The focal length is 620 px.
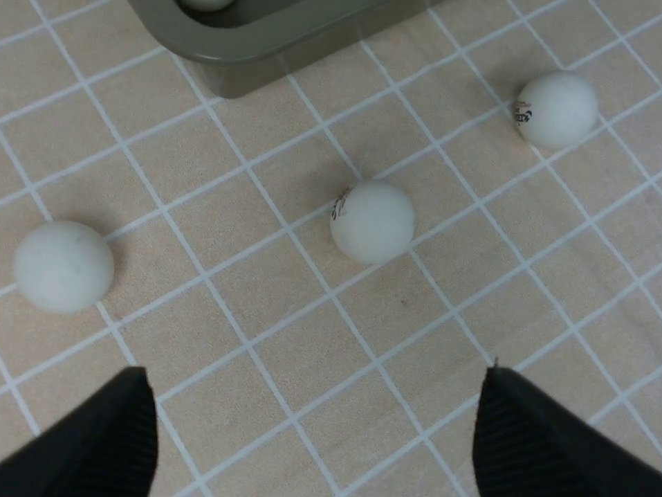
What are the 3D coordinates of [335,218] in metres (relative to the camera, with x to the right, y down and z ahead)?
(0.002, -0.014, 0.290)

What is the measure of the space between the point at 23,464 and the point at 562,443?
0.073m

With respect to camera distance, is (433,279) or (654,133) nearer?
(433,279)

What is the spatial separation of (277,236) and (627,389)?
0.618 feet

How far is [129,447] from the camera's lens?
9.8cm

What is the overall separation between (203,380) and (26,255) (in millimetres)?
92

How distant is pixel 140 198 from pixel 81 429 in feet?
0.745

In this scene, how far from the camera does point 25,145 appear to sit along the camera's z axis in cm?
29.9

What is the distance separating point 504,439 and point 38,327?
0.760ft

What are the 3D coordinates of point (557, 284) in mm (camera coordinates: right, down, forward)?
(116, 19, 326)

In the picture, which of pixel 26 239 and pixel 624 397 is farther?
pixel 624 397

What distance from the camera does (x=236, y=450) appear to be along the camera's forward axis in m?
0.273

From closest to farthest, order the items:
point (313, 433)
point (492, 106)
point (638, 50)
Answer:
point (313, 433) → point (492, 106) → point (638, 50)

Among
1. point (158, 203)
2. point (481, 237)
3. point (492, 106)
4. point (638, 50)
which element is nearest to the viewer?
point (158, 203)

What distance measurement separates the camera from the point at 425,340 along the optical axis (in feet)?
0.998

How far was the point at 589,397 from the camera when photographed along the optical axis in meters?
0.310

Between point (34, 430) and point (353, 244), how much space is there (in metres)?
0.160

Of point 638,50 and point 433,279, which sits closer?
point 433,279

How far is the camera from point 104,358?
275 millimetres

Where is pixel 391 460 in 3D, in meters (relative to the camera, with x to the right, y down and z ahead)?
(0.027, 0.096, 0.284)

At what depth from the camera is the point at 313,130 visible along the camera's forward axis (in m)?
0.329

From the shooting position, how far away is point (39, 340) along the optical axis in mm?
273

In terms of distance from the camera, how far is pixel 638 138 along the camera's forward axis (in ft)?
1.192
